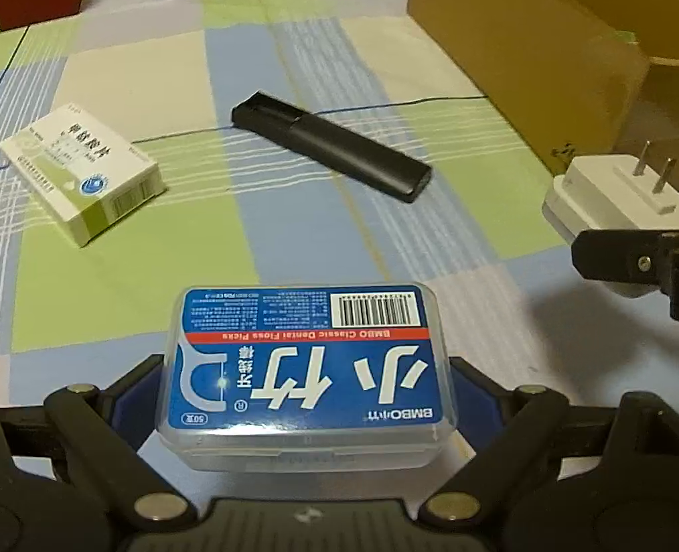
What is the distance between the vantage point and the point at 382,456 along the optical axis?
0.132m

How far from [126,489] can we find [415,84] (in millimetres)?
422

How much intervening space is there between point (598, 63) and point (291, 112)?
0.224 m

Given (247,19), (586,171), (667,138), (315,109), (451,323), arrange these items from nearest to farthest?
(586,171) < (451,323) < (667,138) < (315,109) < (247,19)

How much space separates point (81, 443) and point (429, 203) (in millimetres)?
283

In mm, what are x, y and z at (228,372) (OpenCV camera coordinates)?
(-30, 26, 132)

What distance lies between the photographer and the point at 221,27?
46.2cm

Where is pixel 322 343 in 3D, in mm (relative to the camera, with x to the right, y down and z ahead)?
(-5, 19, 138)

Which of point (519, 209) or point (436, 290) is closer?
point (436, 290)

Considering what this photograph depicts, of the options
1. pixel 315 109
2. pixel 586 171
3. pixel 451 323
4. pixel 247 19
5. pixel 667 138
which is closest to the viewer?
pixel 586 171

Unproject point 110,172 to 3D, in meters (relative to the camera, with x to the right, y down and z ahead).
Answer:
(-0.144, -0.064, 0.287)

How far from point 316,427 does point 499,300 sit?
0.189 metres

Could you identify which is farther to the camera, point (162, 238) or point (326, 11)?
point (326, 11)

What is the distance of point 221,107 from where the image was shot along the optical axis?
0.375 m

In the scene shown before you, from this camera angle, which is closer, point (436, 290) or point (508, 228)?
point (436, 290)

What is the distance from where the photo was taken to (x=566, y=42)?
296 mm

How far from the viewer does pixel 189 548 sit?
0.053 m

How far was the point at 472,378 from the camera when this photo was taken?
12.4cm

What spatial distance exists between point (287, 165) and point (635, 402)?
0.289 metres

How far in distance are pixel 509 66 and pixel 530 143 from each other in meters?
0.067

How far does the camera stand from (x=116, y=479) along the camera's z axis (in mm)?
65

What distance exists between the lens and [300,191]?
0.324 metres

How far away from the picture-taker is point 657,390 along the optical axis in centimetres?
25.0
